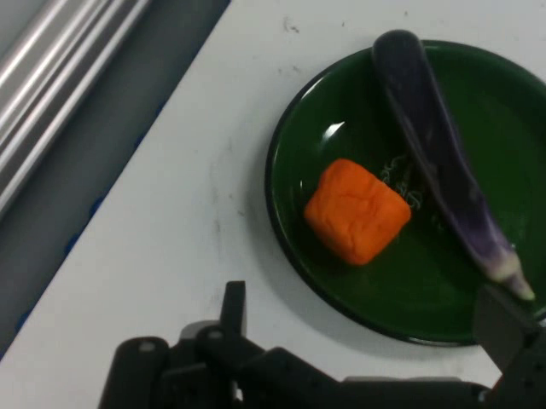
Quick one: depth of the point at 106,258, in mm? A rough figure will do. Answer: 377 millimetres.
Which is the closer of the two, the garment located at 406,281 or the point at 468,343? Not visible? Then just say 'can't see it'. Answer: can't see it
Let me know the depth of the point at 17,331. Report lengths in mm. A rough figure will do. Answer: 376 millimetres.
